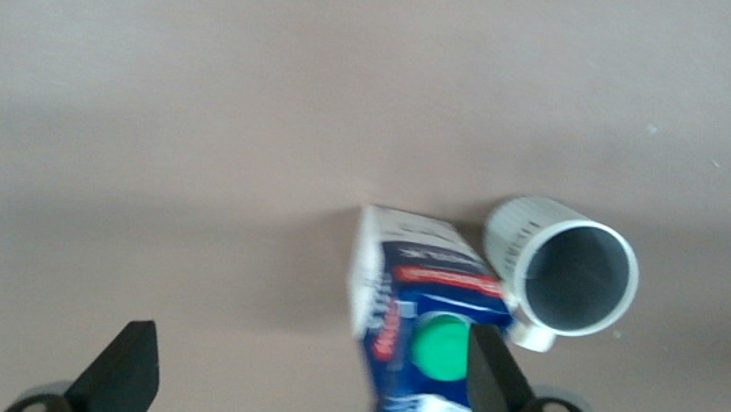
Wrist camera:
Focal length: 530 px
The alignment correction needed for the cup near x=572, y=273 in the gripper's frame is 19.5 centimeters right and 5.7 centimeters down.
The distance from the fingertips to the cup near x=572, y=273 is 32.8 centimeters.
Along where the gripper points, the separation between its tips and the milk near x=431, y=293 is 9.8 centimeters.
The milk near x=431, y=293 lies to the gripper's right.
